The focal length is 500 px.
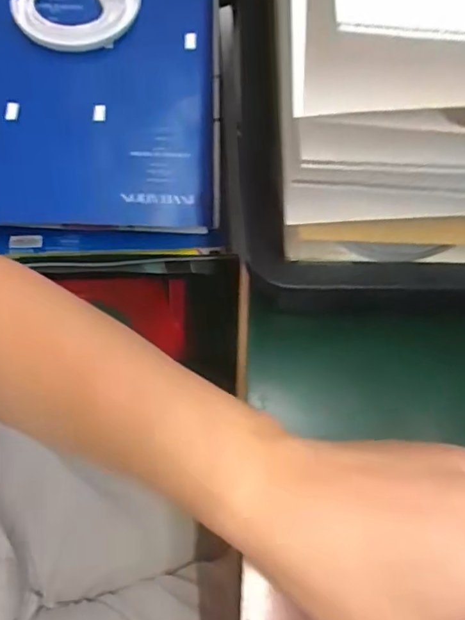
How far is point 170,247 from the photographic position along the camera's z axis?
1.705ft

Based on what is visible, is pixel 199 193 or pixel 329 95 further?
pixel 199 193

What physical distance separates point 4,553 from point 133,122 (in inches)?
16.35

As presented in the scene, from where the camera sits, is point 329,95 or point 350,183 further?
point 350,183

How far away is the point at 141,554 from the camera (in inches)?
16.79

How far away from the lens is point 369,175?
0.785 feet

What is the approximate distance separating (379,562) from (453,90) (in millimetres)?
166

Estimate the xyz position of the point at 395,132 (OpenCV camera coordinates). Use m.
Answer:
(0.063, -0.069, 0.210)

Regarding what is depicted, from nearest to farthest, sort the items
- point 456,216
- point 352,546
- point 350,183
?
point 352,546 < point 350,183 < point 456,216

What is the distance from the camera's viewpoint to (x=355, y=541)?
17.5cm

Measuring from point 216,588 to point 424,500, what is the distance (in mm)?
275

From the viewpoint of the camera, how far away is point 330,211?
0.272 metres

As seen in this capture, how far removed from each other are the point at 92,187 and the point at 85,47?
0.150 meters

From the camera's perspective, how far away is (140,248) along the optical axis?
51.4 centimetres

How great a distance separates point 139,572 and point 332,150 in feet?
1.275

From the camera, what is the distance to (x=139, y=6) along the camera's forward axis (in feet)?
1.836

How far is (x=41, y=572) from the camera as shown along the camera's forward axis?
1.339 ft

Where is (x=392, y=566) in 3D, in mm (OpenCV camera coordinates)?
(54, 89, 170)

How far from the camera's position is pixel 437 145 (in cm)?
21.8

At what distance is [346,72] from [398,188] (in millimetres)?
79

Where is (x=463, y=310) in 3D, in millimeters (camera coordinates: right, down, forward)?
(171, 3, 391)

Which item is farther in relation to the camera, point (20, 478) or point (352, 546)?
point (20, 478)

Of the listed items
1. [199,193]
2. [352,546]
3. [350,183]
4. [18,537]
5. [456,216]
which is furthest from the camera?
[199,193]
